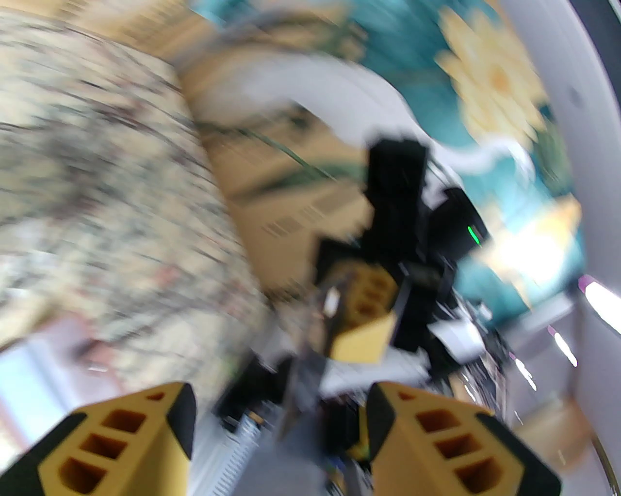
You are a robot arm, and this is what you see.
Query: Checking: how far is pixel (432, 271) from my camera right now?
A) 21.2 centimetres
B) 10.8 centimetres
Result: A) 21.2 centimetres
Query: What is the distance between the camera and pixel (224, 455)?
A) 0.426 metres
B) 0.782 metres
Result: A) 0.426 metres
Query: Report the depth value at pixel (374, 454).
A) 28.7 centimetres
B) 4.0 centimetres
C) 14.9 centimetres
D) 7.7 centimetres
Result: D) 7.7 centimetres
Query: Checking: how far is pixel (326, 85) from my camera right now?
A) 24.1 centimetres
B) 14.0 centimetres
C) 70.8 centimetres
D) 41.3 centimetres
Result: C) 70.8 centimetres
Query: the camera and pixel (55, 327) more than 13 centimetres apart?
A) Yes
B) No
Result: A) Yes
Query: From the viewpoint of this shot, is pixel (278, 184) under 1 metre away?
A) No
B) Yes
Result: B) Yes
